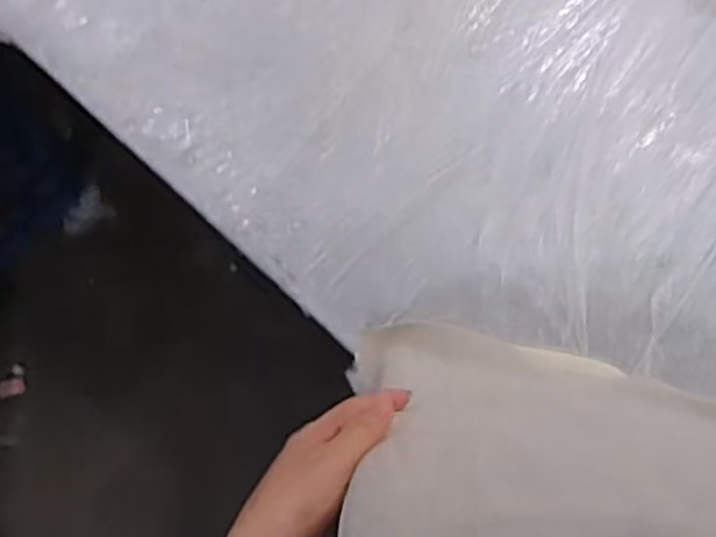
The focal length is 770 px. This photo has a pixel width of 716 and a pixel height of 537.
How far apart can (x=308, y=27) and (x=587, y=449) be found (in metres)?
0.54

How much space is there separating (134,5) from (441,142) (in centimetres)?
34.8

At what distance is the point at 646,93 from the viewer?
80.8 cm

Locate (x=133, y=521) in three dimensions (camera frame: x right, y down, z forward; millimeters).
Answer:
(-389, 452, 1454)

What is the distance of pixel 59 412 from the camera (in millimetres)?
1447

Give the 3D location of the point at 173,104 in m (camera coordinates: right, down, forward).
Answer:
(-0.182, -0.169, 0.832)

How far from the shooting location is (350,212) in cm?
81.1

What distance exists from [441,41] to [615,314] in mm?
350

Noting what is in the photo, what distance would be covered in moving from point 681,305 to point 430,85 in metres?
0.36

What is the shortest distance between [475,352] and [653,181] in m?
0.28

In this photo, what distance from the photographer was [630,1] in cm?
82.6

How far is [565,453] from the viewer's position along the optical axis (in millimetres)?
516

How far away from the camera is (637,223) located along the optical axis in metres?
0.79

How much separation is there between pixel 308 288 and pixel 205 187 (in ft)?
0.49

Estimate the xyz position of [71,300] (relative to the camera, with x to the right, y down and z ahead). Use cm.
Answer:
(-49.0, 5.7, 145.3)

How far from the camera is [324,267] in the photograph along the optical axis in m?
0.81

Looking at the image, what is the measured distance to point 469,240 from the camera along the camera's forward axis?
2.610ft

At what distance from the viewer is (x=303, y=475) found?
50.7 cm
